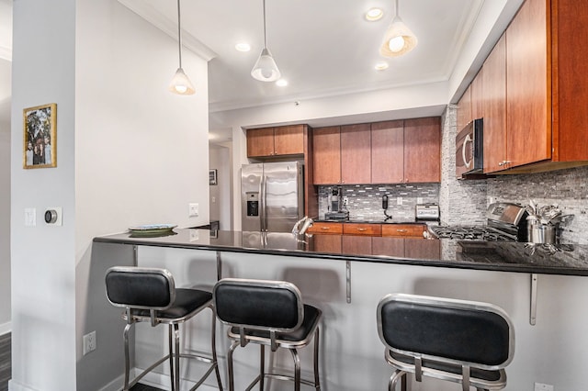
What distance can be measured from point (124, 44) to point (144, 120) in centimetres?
52

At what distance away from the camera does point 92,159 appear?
176 centimetres

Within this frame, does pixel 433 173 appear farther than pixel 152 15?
Yes

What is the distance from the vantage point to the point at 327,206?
4602 mm

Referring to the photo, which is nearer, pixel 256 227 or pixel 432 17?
pixel 432 17

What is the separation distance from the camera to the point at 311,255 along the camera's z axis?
131 centimetres

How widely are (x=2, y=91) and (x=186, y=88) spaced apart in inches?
79.8

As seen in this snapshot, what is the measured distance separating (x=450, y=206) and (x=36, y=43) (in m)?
3.94

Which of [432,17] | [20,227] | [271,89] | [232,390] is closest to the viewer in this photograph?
[232,390]

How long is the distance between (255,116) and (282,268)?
9.88 feet

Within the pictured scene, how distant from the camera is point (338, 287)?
1533mm

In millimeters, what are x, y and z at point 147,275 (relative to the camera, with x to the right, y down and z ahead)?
(-690, 379, 1339)

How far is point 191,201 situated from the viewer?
253 centimetres

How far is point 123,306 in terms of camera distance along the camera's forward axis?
1.42 m

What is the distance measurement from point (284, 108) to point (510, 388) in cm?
363

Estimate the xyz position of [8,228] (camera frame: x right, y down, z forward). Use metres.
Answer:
(-2.77, 0.32, 2.76)

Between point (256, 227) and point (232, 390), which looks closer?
point (232, 390)

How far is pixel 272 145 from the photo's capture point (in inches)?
169

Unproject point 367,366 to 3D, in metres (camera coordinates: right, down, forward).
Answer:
(0.38, 0.90, 1.49)

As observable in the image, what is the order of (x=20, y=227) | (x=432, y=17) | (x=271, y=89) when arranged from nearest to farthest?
(x=20, y=227), (x=432, y=17), (x=271, y=89)

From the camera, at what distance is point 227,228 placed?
6.20 metres

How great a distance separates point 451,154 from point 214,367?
3.20m

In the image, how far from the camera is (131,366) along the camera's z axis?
2002mm
